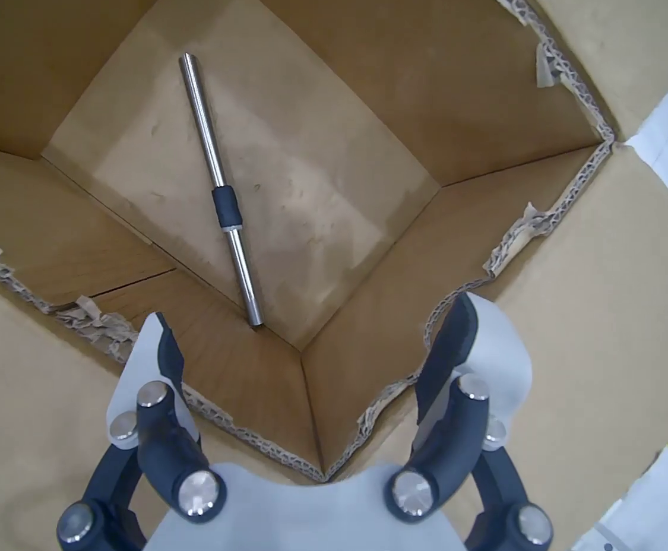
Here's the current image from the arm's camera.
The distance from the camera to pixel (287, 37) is 9.5 in.
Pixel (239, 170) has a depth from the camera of 9.9 in.
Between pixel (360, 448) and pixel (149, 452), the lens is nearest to pixel (149, 452).
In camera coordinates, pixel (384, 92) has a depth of 9.0 in.
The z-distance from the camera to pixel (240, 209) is 10.1 in.
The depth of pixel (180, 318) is 7.4 in.
